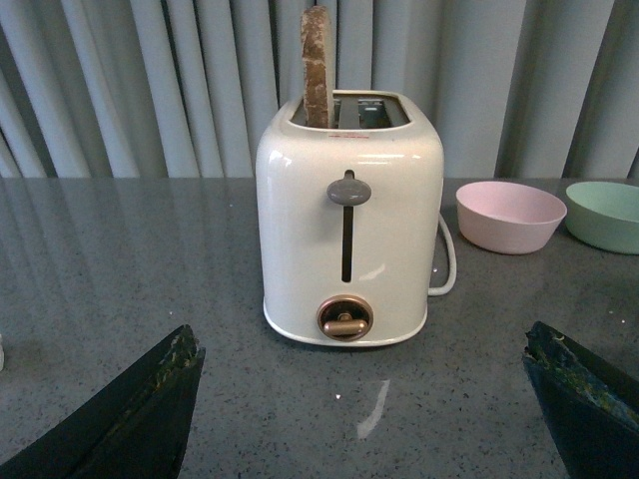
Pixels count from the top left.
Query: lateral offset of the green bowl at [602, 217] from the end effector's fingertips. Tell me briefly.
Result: 29.1 centimeters to the right, approximately.
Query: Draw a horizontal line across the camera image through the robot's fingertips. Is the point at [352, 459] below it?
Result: Yes.
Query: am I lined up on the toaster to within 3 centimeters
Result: yes
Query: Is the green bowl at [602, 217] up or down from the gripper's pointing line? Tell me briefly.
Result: It's down.
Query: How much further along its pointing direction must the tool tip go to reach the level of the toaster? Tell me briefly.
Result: About 12.4 centimeters.
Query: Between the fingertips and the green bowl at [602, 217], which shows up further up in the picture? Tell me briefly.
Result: In the picture, the green bowl at [602, 217] appears further up.
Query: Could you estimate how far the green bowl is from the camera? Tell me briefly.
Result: I'd estimate 41.7 centimeters.
